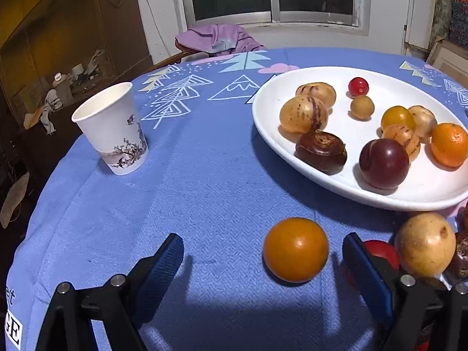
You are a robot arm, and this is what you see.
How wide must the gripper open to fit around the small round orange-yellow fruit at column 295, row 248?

A grasp on the small round orange-yellow fruit at column 295, row 248 requires a jaw opening of about 3.7 cm.

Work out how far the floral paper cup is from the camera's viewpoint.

The distance between the camera and the floral paper cup comes out to 16.3 cm.

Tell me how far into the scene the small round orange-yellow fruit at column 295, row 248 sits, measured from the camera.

The depth of the small round orange-yellow fruit at column 295, row 248 is 10.8 cm.

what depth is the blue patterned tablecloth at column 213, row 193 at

In this image, the depth of the blue patterned tablecloth is roughly 17.5 cm.

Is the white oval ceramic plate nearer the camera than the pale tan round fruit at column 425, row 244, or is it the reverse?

Out of the white oval ceramic plate and the pale tan round fruit at column 425, row 244, closest to the camera is the pale tan round fruit.

